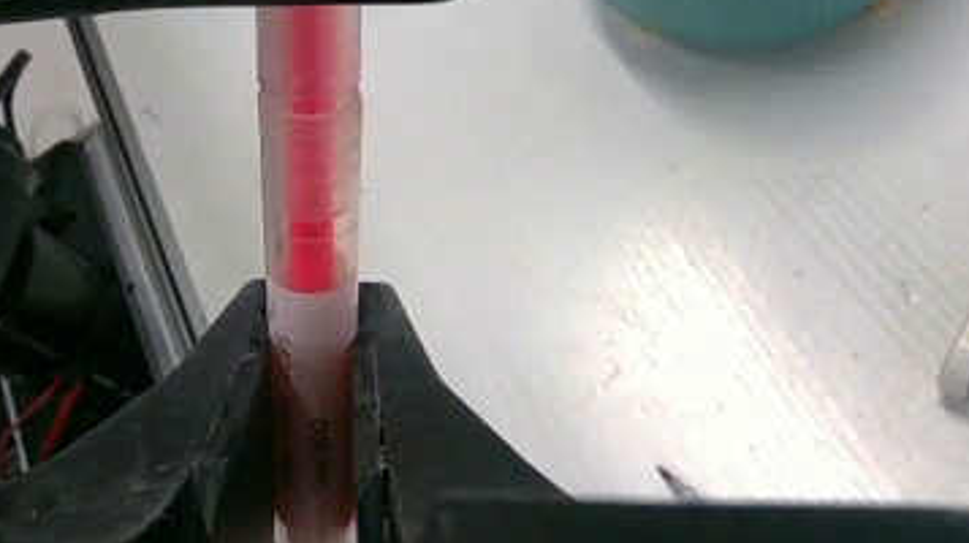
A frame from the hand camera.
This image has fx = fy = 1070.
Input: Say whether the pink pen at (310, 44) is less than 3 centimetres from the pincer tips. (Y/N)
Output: N
